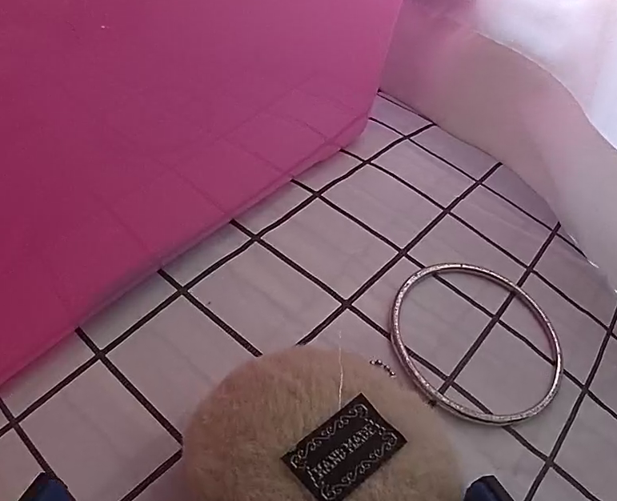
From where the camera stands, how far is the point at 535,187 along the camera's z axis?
25.0 centimetres

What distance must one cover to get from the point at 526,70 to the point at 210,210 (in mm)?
177

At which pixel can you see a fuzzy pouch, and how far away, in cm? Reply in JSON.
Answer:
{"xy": [324, 482], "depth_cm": 9.6}

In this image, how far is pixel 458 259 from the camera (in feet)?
0.679

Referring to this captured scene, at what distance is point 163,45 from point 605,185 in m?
0.184

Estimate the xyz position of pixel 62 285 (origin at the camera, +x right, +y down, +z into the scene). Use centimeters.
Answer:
(-7.6, 0.9, 14.0)

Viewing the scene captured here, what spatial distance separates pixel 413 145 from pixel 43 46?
20.8 centimetres

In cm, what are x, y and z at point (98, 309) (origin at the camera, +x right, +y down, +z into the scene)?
(-7.5, 1.9, 16.3)

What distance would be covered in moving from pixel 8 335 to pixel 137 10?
0.335ft

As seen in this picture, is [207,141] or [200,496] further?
[207,141]

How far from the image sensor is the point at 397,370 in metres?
0.168

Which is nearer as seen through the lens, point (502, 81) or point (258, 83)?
point (258, 83)

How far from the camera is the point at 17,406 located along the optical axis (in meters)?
0.137

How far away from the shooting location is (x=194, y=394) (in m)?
0.150

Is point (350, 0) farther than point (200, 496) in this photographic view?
Yes

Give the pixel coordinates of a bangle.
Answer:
(478, 356)

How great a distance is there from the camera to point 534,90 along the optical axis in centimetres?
22.8

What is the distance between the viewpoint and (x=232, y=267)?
7.42 inches

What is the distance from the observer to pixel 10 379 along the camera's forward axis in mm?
143
